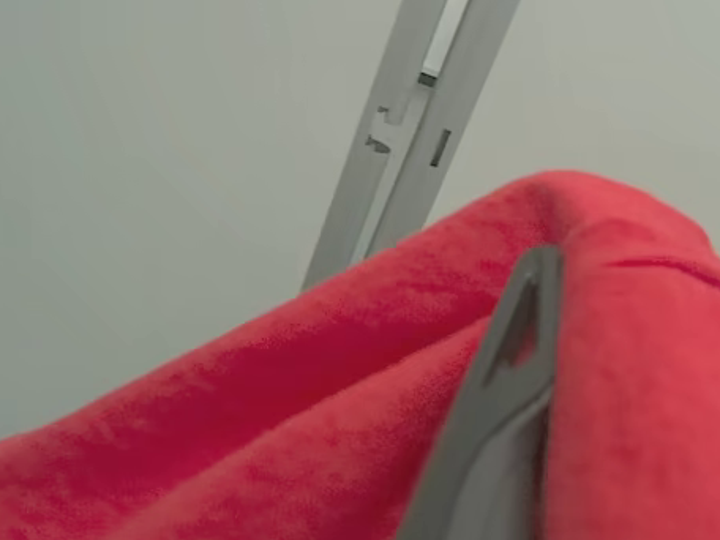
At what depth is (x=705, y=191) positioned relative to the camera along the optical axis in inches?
27.32

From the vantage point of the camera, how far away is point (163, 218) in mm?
673

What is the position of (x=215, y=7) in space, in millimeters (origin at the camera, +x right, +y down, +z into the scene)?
(-103, -193, 591)

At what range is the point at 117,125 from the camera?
632 mm

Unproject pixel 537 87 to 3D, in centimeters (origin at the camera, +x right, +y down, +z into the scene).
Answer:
(14.9, -15.4, 63.4)

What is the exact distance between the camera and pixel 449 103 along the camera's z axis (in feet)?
2.098

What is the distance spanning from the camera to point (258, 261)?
70.0 centimetres

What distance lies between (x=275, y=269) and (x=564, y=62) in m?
0.307

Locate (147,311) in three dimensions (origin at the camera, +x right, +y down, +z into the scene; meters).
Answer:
(-0.172, 0.034, 0.716)

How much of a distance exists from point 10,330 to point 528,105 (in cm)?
46.4

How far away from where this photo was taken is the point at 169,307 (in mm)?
715

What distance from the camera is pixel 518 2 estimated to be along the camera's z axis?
1.964ft

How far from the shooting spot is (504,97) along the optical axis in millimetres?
638

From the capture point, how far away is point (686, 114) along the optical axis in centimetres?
65.4
